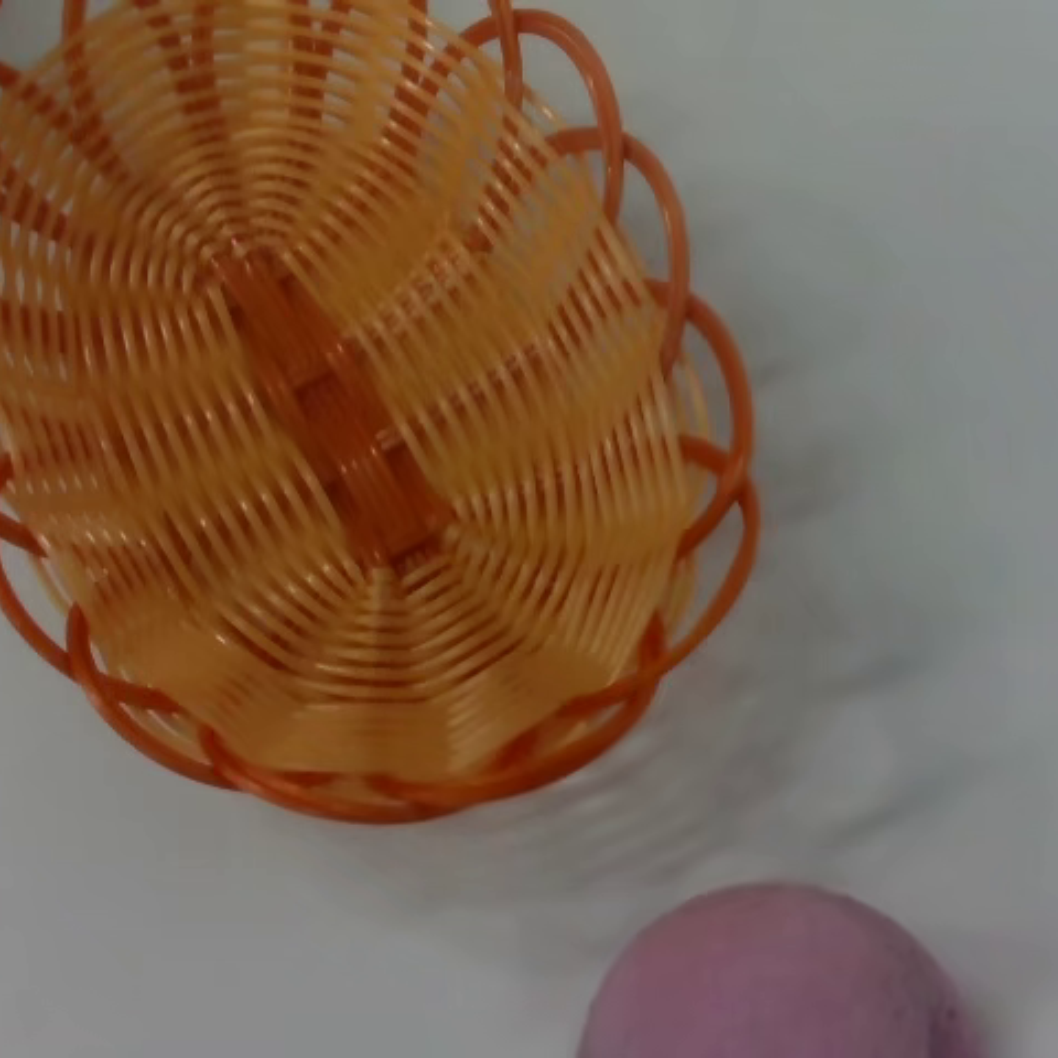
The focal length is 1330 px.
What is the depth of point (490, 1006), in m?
0.208
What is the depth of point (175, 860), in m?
0.222
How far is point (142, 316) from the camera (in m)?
0.256
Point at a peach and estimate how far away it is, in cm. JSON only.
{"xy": [779, 979], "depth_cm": 18.3}
